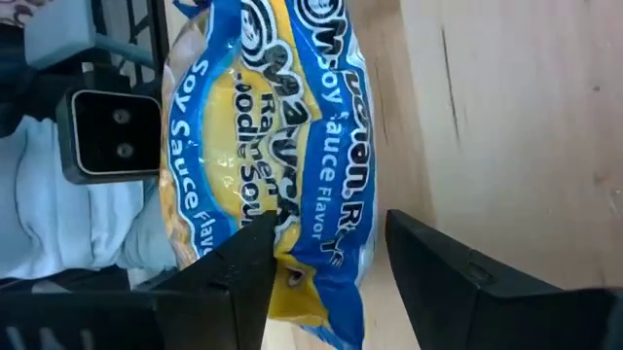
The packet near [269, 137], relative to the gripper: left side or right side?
Left.
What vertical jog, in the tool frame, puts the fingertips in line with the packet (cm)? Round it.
Up 3 centimeters.
